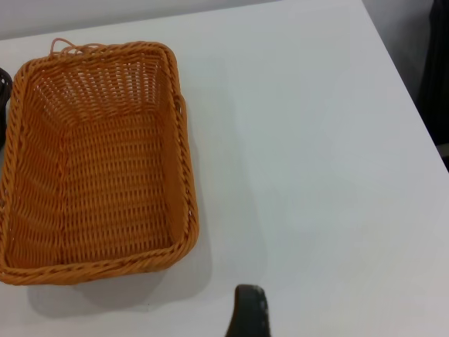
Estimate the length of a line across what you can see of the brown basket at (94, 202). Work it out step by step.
Real size ≈ 20.1 cm
Edge pixels: (5, 161), (190, 161)
Apparent size = 190 - 5 = 185 px
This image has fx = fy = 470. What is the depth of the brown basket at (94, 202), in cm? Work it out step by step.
Depth = focal length * real size / apparent size = 470 * 20.1 / 185 = 51.1 cm
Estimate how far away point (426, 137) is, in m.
0.573
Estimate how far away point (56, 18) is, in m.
0.768
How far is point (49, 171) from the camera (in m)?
0.564
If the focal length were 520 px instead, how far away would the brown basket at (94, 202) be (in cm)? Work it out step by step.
Depth = focal length * real size / apparent size = 520 * 20.1 / 185 = 56.5 cm
